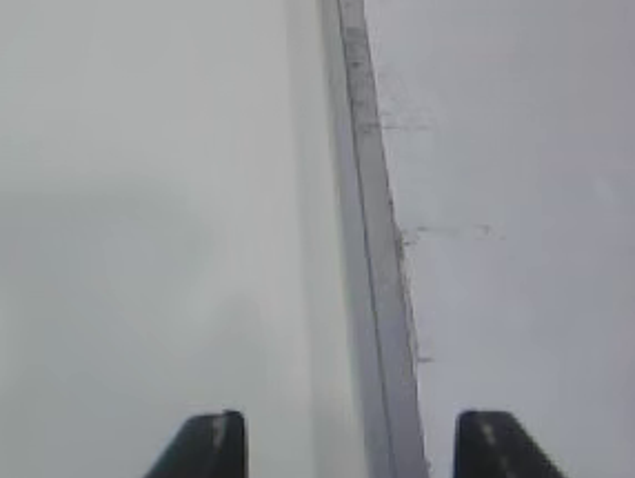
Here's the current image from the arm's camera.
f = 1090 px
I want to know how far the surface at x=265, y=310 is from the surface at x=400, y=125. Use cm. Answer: roughly 9.5 cm
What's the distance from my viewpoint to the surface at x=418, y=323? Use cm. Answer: roughly 36.5 cm
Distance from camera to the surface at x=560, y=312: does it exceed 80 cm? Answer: no
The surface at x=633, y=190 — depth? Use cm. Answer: roughly 39.8 cm
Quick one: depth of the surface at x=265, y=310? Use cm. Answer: roughly 37.5 cm
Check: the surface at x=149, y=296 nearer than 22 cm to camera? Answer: no
